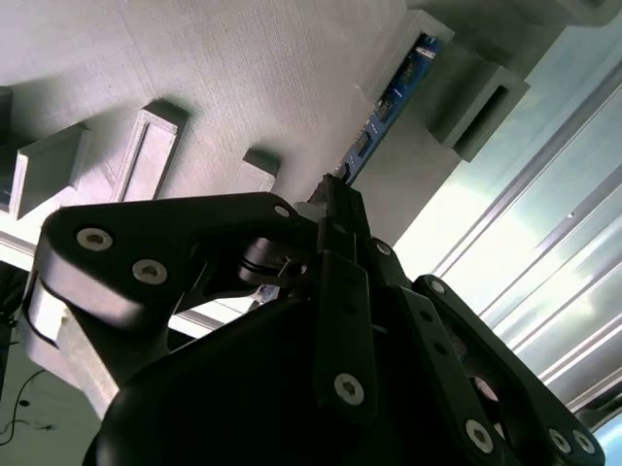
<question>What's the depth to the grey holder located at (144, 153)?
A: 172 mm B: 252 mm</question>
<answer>A</answer>
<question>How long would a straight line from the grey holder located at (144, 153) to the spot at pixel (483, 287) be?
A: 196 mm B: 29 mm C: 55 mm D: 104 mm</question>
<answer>A</answer>
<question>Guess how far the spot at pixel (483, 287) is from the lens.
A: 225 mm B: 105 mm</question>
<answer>A</answer>
